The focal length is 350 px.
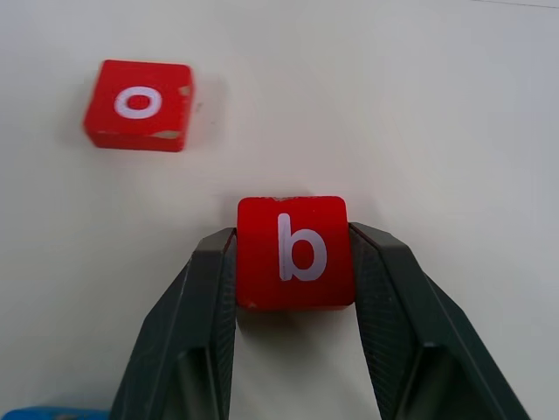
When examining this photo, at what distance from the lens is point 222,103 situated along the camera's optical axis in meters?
0.131

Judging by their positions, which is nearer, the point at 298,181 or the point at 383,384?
the point at 383,384

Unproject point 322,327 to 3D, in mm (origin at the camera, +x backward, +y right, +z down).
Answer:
(-104, 15, 35)

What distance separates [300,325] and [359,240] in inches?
1.35

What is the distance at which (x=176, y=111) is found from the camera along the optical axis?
0.369 feet

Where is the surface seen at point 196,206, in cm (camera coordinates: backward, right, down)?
(-11.4, -2.6, -0.1)

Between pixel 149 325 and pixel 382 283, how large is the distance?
0.046 meters

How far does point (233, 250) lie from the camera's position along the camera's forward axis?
0.289 ft

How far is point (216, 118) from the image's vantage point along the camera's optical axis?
12.7 cm

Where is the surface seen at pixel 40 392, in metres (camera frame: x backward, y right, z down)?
(-0.087, -0.059, 0.046)

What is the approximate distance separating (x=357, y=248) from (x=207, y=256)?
0.039 meters

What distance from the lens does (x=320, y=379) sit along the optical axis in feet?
0.310

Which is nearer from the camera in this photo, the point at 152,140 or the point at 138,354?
the point at 138,354

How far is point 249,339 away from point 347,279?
3.4cm

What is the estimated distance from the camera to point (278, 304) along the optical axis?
0.292 feet

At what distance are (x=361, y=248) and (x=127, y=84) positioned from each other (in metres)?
0.092

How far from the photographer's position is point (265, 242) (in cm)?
9.5

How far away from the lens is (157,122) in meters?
0.111

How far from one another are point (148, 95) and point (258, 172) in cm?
4.4

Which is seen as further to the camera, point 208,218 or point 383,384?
point 208,218

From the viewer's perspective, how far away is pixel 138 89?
115 millimetres
